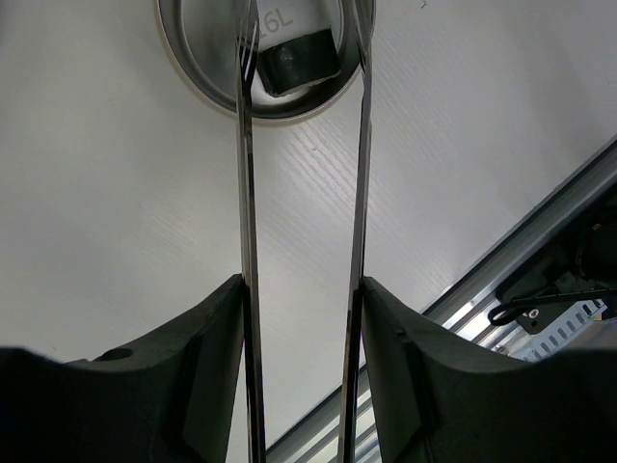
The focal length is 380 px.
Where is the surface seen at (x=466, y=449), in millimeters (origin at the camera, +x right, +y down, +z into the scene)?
(24, 33, 57)

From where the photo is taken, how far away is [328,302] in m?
0.32

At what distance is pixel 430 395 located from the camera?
6.3 centimetres

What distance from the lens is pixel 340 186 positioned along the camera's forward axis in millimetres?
281

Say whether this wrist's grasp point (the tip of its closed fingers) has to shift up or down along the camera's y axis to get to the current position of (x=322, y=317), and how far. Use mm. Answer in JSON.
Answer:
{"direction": "down", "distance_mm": 51}

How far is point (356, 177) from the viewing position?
28.0 cm

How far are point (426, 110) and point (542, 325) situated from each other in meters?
0.24

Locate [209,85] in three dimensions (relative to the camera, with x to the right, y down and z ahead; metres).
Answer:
(-0.063, -0.094, 0.235)

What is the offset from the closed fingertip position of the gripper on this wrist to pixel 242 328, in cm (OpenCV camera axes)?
(-2.1, 1.3, -2.0)

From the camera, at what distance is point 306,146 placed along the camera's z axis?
0.872ft

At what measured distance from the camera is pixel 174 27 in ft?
0.73

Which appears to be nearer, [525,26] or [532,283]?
[525,26]

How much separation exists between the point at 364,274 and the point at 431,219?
70 mm

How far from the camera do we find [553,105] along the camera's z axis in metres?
0.29

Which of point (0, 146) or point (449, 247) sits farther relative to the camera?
point (449, 247)

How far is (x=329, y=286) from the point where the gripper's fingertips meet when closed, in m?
0.16

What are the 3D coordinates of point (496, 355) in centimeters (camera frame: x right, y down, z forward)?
(3.6, 2.3, 7.2)

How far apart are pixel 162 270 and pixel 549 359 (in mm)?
277

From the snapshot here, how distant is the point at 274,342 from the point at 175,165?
16.6 cm

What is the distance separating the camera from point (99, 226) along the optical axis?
260 millimetres

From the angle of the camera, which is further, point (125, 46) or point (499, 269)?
point (499, 269)

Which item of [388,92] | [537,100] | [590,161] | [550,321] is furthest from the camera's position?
[550,321]

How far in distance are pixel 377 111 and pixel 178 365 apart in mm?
238

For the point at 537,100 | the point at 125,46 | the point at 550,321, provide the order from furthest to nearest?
1. the point at 550,321
2. the point at 537,100
3. the point at 125,46

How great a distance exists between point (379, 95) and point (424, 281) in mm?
159

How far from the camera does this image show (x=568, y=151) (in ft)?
1.00

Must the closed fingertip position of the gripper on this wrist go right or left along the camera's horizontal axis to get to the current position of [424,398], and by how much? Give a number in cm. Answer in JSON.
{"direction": "right", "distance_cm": 2.2}
